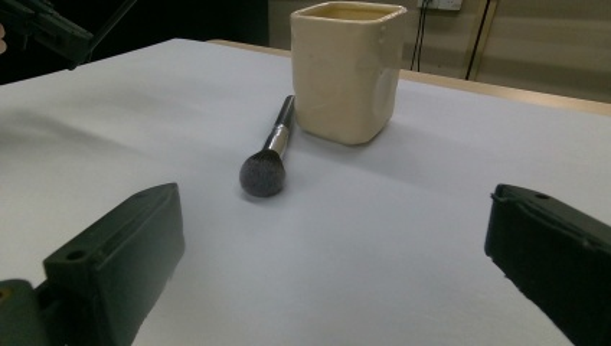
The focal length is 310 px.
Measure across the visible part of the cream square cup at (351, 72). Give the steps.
True span ≈ 9.4 cm
Endpoints: (293, 72), (398, 72)
Apparent span = 398 - 293 = 105 px
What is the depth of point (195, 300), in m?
0.172
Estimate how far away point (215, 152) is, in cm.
29.4
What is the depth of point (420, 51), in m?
1.407
